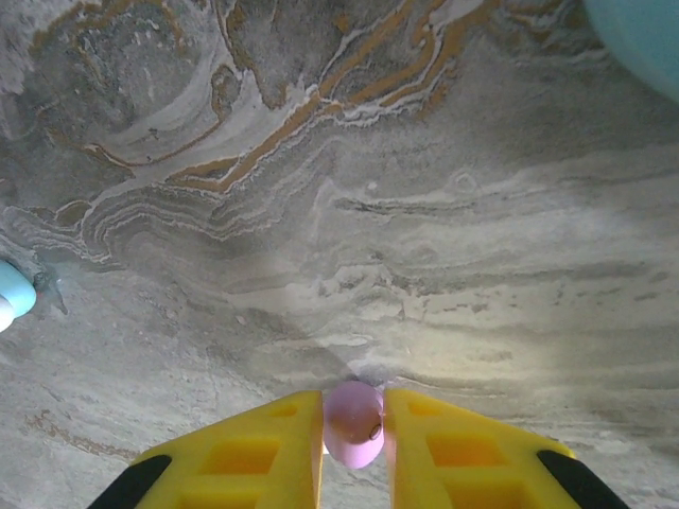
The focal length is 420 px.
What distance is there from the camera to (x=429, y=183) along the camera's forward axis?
76mm

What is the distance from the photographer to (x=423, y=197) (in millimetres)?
78

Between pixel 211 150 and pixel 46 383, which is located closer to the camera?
pixel 211 150

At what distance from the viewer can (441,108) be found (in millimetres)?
70

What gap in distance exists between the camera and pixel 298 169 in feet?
0.277

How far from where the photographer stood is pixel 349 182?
82mm

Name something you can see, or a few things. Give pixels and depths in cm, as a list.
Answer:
- blue earbud (11, 295): 12.9 cm
- tiny pink earbud (353, 426): 9.6 cm
- blue case (647, 32): 5.5 cm

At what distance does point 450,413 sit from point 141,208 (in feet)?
0.285

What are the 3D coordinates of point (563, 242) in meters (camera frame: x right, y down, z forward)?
(0.038, -0.002, 0.072)

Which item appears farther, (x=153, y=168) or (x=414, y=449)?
(x=153, y=168)

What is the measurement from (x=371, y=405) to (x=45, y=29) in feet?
0.371

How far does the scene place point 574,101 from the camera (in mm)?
63

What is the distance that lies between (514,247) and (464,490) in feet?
0.135

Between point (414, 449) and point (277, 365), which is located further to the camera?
point (277, 365)

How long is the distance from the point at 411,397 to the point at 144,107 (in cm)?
8.4

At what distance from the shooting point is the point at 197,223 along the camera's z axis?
0.101 metres

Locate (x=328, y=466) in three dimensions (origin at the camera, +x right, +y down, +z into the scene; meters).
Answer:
(-0.005, 0.063, 0.124)

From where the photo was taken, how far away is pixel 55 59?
0.094 m
